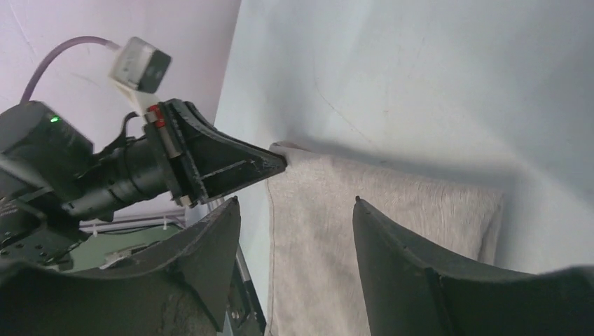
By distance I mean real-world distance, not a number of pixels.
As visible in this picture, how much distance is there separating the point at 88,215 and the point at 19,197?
0.171 ft

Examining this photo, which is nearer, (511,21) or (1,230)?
(511,21)

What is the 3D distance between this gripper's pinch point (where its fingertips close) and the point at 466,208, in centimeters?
9.9

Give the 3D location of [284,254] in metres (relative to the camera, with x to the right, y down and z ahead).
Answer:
(-0.018, 0.102, 0.358)

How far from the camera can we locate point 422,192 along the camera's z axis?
196 mm

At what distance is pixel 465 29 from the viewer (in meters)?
0.168

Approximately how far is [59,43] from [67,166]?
33.6 cm

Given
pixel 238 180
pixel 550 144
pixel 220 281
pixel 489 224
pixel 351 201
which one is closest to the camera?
pixel 220 281

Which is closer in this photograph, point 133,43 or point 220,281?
point 220,281

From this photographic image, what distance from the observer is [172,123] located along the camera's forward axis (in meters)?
0.269

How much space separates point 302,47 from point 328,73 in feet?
0.185

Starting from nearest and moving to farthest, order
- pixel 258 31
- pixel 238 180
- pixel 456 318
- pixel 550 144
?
1. pixel 456 318
2. pixel 550 144
3. pixel 238 180
4. pixel 258 31

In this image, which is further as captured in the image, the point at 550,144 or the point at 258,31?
the point at 258,31

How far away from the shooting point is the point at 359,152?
0.245m

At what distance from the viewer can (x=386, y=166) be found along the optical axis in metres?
0.221

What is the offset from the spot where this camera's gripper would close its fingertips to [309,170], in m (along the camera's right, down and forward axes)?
(0.011, -0.015, 0.150)

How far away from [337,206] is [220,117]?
0.351 meters

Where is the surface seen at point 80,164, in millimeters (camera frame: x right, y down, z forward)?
(-188, -3, 256)

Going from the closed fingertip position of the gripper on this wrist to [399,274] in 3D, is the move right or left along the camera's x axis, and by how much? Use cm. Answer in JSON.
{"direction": "right", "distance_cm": 2.8}

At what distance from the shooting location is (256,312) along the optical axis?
439 mm

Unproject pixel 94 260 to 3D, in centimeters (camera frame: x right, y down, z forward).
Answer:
(-50.1, 22.4, 72.9)

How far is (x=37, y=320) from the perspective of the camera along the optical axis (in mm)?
37

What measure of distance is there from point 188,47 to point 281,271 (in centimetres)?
42.7

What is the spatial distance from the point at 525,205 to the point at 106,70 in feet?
1.986

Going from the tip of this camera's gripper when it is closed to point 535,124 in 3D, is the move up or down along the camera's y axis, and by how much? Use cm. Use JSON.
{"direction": "up", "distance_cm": 3.8}

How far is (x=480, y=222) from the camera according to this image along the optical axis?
0.162 meters

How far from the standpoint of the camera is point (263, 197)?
0.404 metres
